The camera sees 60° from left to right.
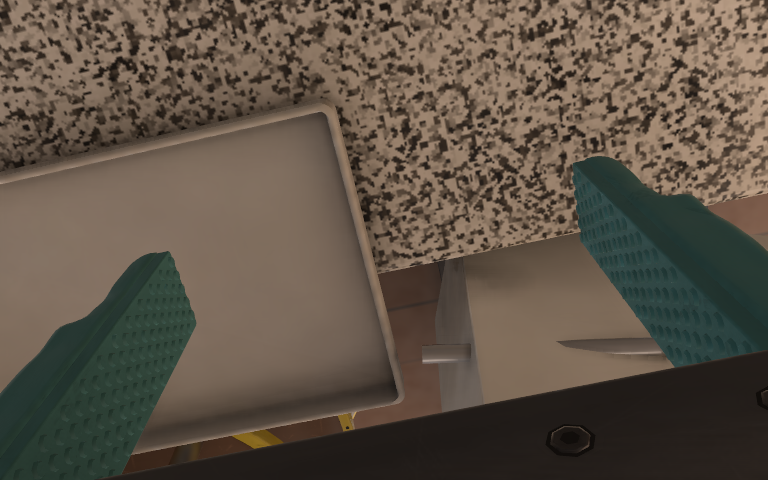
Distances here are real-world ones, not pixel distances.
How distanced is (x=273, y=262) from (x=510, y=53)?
0.262 metres

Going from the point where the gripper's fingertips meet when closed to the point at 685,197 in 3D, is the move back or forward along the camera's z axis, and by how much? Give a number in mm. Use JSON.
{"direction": "back", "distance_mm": 47}

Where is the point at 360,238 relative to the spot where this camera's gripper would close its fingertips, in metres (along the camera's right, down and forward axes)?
(-0.017, -0.003, 0.363)

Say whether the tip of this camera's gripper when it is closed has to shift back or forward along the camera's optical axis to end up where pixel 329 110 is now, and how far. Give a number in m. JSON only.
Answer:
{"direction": "forward", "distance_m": 0.324}

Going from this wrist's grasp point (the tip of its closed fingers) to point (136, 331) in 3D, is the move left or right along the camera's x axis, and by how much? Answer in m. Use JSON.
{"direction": "left", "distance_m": 0.055}

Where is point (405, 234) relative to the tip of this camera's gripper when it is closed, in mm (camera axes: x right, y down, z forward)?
(21, -7, 394)

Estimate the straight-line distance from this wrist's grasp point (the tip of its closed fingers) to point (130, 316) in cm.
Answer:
6.6

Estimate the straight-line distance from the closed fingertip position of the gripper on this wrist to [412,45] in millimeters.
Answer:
369

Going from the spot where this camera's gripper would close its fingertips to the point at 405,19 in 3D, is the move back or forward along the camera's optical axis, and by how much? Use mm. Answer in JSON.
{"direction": "forward", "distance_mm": 328}

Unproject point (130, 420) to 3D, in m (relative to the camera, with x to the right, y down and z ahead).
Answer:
(-0.055, 0.039, 0.144)

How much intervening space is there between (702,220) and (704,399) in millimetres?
69

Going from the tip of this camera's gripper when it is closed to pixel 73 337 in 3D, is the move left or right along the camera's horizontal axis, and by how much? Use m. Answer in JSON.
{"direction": "left", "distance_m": 0.064}

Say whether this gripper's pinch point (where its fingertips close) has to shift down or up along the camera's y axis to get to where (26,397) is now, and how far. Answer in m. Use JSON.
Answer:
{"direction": "down", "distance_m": 0.027}

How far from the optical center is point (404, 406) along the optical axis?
62.40 inches

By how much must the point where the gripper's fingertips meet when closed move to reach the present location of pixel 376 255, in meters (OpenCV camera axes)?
(-0.004, 0.012, 0.402)

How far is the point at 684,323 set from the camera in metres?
0.115

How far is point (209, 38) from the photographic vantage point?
1.697ft

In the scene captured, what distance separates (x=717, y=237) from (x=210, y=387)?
0.574m

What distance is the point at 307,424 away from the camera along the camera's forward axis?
106.4 centimetres

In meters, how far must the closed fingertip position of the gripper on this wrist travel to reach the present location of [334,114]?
0.345
